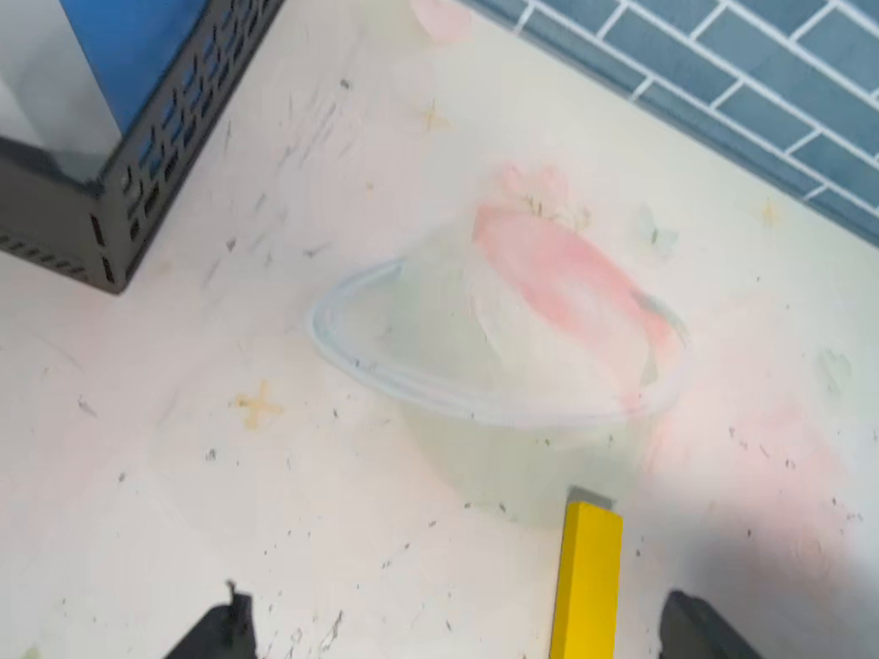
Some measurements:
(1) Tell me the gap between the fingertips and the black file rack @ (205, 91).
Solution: 11.0 in
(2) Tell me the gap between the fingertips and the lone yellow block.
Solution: 9.7 in
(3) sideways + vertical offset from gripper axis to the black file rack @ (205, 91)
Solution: 5.1 in to the left, 1.4 in up
